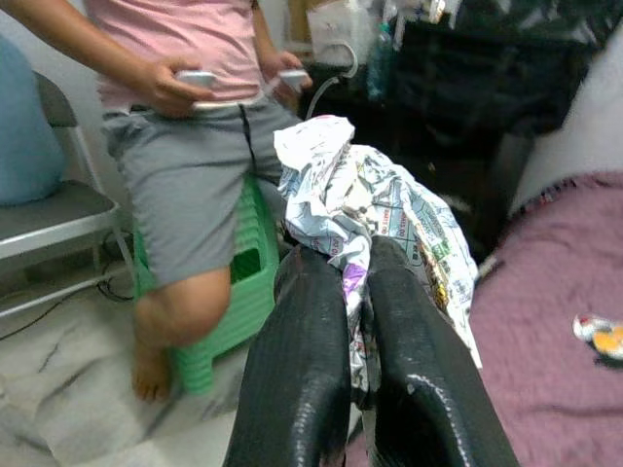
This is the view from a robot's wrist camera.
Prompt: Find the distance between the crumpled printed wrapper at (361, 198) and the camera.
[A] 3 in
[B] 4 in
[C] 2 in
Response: [B]

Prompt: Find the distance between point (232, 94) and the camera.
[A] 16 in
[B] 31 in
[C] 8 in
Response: [B]

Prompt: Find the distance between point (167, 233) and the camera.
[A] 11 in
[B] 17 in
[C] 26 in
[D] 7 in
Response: [C]

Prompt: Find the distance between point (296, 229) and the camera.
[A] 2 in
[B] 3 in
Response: [B]

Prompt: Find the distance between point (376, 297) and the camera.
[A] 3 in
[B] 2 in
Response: [A]

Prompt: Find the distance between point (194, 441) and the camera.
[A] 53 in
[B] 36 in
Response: [B]

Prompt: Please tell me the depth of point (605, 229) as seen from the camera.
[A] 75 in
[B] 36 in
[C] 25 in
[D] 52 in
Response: [B]

